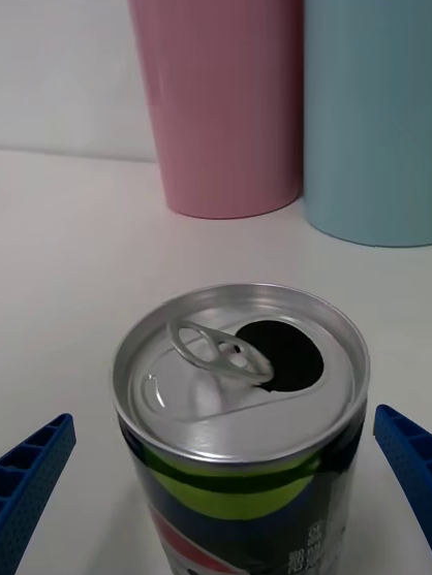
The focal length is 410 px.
<question>From the camera, how far is the spot at (272,187)? Reply in plain English.</question>
<answer>I'd say 40.0 centimeters.</answer>
<question>Could you tell me how far apart the spot at (105,348) and the spot at (28,341) really are? Reply in plain English.</question>
<answer>roughly 5.7 centimeters</answer>
<question>what's the real distance the spot at (370,263) to the spot at (209,109)
Reply in plain English.</question>
<answer>Best guess: 18.8 centimeters.</answer>
<question>What is the depth value of the spot at (105,348)? Reply in plain English.</question>
<answer>It's 25.4 centimeters away.</answer>
<question>How long would a straight line from the spot at (157,441) to the spot at (272,187) be? Reply in plain English.</question>
<answer>Somewhere around 35.9 centimeters.</answer>
<question>From where this photo was taken, how far away is the spot at (2,122)? Reply in plain English.</question>
<answer>About 73.4 centimeters from the camera.</answer>
<question>Give me the depth of the spot at (28,341). Reply in plain English.</question>
<answer>26.9 centimeters, roughly.</answer>
<question>What is the distance between the camera and the spot at (209,109)? Reply in plain English.</question>
<answer>Estimated at 35.4 centimeters.</answer>
